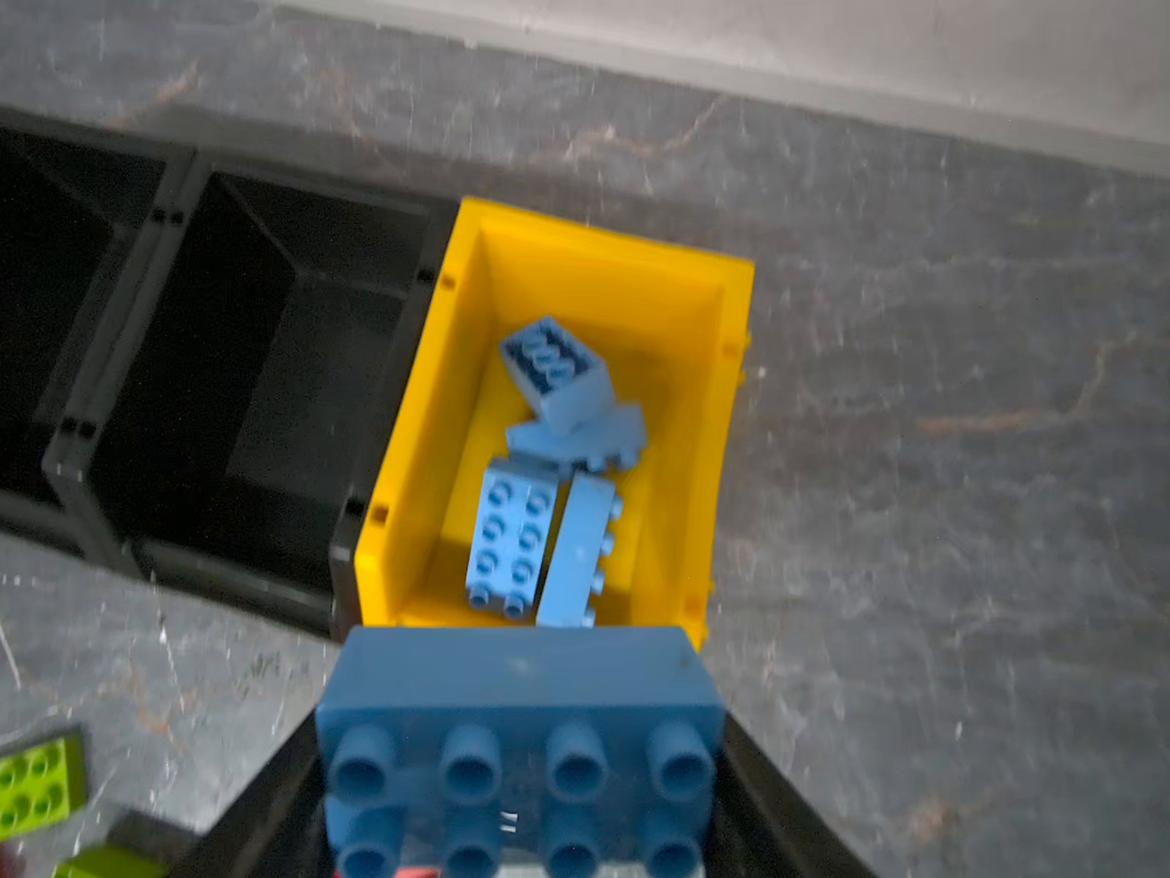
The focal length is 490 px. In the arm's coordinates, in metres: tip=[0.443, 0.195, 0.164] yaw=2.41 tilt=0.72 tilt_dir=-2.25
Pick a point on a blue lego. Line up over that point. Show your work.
Blue lego: pixel (558, 370)
Where the gripper would land: (532, 631)
Gap right in the picture ≈ 0.014 m
Gap up in the picture ≈ 0.108 m
Picture right, in the arm's axes = (cos(yaw), sin(yaw)) = (cos(2.41), sin(2.41)) = (-0.744, 0.668)
Picture up, in the arm's axes = (-sin(yaw), cos(yaw)) = (-0.668, -0.744)
Move = gap right * picture right + gap up * picture up = 0.014 * (-0.744, 0.668) + 0.108 * (-0.668, -0.744) = (-0.083, -0.071) m
Target = tip + move = (0.443, 0.195) + (-0.083, -0.071) = (0.360, 0.124) m
Distance to move = sqrt((-0.083)^2 + (-0.071)^2) = 0.109 m
Already lined up (within 0.02 m)? 0.109 >= 0.02, so no
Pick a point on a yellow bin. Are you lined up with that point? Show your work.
Yellow bin: pixel (655, 303)
Where the gripper would land: (532, 631)
Gap right in the picture ≈ 0.057 m
Gap up in the picture ≈ 0.131 m
Picture right, in the arm's axes = (cos(yaw), sin(yaw)) = (cos(2.41), sin(2.41)) = (-0.744, 0.668)
Picture up, in the arm's axes = (-sin(yaw), cos(yaw)) = (-0.668, -0.744)
Move = gap right * picture right + gap up * picture up = 0.057 * (-0.744, 0.668) + 0.131 * (-0.668, -0.744) = (-0.130, -0.059) m
Target = tip + move = (0.443, 0.195) + (-0.130, -0.059) = (0.313, 0.136) m
Distance to move = sqrt((-0.130)^2 + (-0.059)^2) = 0.143 m
Lined up (within 0.02 m)? 0.143 >= 0.02, so no
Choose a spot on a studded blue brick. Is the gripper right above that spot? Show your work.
Studded blue brick: pixel (611, 440)
Where the gripper would land: (532, 631)
Gap right in the picture ≈ 0.038 m
Gap up in the picture ≈ 0.079 m
Picture right, in the arm's axes = (cos(yaw), sin(yaw)) = (cos(2.41), sin(2.41)) = (-0.744, 0.668)
Picture up, in the arm's axes = (-sin(yaw), cos(yaw)) = (-0.668, -0.744)
Move = gap right * picture right + gap up * picture up = 0.038 * (-0.744, 0.668) + 0.079 * (-0.668, -0.744) = (-0.081, -0.033) m
Target = tip + move = (0.443, 0.195) + (-0.081, -0.033) = (0.362, 0.162) m
Distance to move = sqrt((-0.081)^2 + (-0.033)^2) = 0.087 m
Lined up (within 0.02 m)? 0.087 >= 0.02, so no
